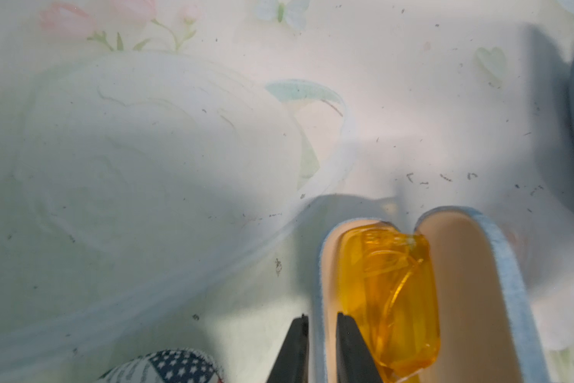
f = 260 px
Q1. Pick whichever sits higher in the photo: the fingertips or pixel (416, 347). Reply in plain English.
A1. The fingertips are higher in the photo.

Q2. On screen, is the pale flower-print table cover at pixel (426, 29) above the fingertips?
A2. Yes.

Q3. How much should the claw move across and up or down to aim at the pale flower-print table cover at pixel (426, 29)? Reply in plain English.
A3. Needs 90 millimeters to the right and 90 millimeters up to point at the pale flower-print table cover.

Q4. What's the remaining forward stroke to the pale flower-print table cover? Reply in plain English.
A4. 190 millimeters ahead.

